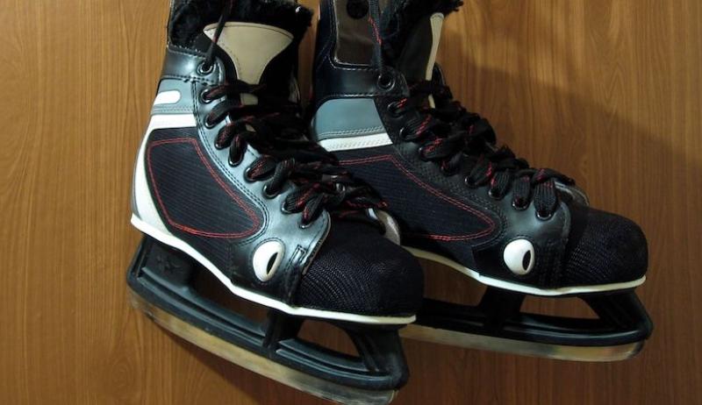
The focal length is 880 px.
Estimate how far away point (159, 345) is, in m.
0.867
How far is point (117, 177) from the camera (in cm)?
86.6
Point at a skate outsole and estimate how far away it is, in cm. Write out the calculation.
Position in the image: (258, 296)
Edge pixels: (132, 223), (411, 323)
Apparent size = √((411 − 132)² + (323 − 223)²) = 296 px
True size ≈ 24.3 cm
Distance from the camera = focal length × true size / apparent size = 880 × 24.3 / 296 = 72.2 cm
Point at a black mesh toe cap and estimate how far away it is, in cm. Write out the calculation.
Position in the image: (361, 274)
Edge pixels: (309, 267), (423, 283)
Apparent size = √((423 − 309)² + (283 − 267)²) = 115 px
True size ≈ 9.1 cm
Distance from the camera = focal length × true size / apparent size = 880 × 9.1 / 115 = 69.6 cm
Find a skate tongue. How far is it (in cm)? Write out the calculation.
Position in the image: (252, 50)
Edge pixels: (213, 24), (291, 78)
Apparent size = √((291 − 213)² + (78 − 24)²) = 95 px
True size ≈ 8.6 cm
Distance from the camera = focal length × true size / apparent size = 880 × 8.6 / 95 = 79.7 cm
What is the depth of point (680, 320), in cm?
102.1
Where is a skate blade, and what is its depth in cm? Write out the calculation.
Position in the image: (523, 345)
Edge pixels: (400, 333), (635, 354)
Apparent size = √((635 − 400)² + (354 − 333)²) = 236 px
True size ≈ 21.9 cm
Distance from the camera = focal length × true size / apparent size = 880 × 21.9 / 236 = 81.7 cm
